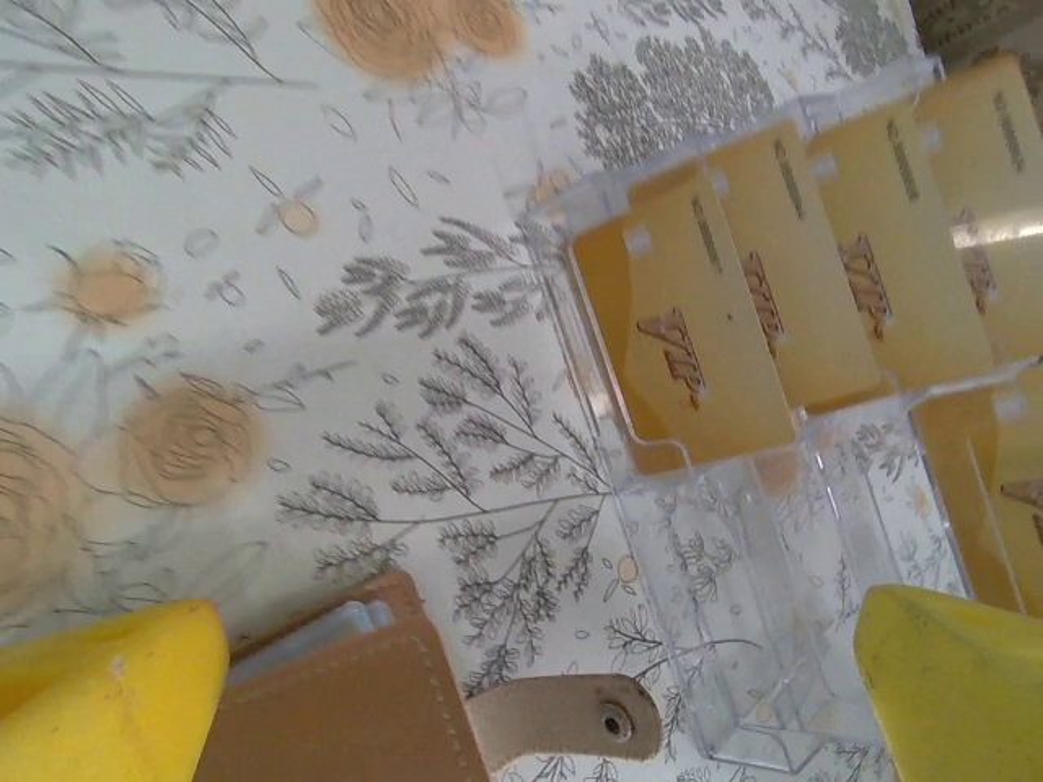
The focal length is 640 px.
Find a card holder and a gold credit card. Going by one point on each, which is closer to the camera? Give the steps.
Card holder: pixel (287, 725), depth ~ 10.7 cm
Gold credit card: pixel (660, 269), depth ~ 19.9 cm
Comparison: 10.7 < 19.9
Closer: card holder
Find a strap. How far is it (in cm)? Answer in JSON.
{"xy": [551, 716], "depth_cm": 16.3}
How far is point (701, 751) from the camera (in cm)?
21.7
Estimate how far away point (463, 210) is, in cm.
20.0
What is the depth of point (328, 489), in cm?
15.9
